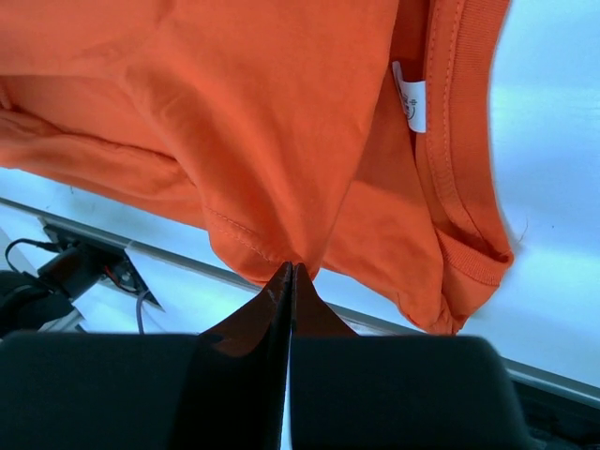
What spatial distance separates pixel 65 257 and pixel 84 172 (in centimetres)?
19.5

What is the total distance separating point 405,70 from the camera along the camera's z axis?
0.17m

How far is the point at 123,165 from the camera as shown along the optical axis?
1.060ft

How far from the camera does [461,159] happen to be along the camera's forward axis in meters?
0.18

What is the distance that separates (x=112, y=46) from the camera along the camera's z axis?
0.22 meters

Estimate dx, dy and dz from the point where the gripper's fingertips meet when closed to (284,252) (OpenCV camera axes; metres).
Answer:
(-0.005, -0.006, 0.012)

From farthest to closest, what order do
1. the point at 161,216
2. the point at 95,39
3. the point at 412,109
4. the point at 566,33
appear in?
the point at 161,216
the point at 95,39
the point at 412,109
the point at 566,33

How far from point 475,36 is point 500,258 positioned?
0.381 ft

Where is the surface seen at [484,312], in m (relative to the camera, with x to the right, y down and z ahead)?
(0.118, 0.061, 0.245)

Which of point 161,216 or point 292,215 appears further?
point 161,216

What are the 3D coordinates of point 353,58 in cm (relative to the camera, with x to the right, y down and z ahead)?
(1.9, -6.8, 15.3)

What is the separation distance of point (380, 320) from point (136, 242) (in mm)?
308

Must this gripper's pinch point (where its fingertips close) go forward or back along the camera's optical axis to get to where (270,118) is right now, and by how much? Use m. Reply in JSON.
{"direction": "forward", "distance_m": 0.022}

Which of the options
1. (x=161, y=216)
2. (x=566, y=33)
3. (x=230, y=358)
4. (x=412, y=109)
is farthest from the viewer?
(x=161, y=216)

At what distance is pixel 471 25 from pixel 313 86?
0.07 metres

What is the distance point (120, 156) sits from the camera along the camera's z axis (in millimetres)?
321

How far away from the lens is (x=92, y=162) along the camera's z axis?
342 millimetres

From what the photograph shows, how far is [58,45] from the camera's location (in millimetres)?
252

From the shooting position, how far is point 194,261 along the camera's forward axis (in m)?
0.40

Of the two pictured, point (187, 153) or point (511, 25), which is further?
point (187, 153)

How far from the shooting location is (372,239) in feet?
0.77

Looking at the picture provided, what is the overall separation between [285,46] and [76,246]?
47.2 cm

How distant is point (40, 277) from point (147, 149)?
0.30 meters

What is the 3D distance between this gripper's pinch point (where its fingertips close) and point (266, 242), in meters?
0.02

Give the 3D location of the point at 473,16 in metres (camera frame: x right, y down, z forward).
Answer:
(0.066, -0.082, 0.145)

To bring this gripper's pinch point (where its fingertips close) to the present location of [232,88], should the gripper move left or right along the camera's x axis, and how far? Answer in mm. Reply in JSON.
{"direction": "left", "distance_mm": 31}

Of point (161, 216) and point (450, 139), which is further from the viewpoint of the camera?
point (161, 216)
